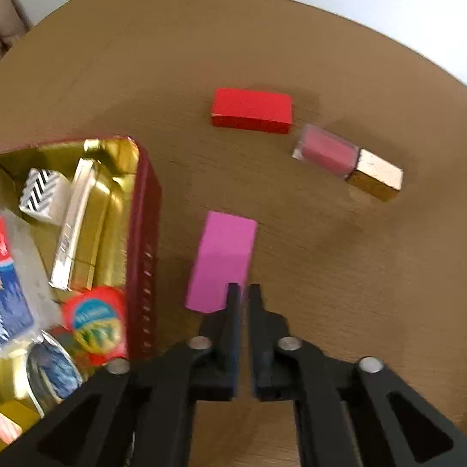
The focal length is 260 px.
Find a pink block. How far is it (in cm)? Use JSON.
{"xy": [224, 253], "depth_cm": 15.4}
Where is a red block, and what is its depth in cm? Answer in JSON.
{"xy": [252, 110], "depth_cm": 18.5}
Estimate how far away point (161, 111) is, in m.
0.198
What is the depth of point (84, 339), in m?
0.116
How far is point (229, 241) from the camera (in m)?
0.157
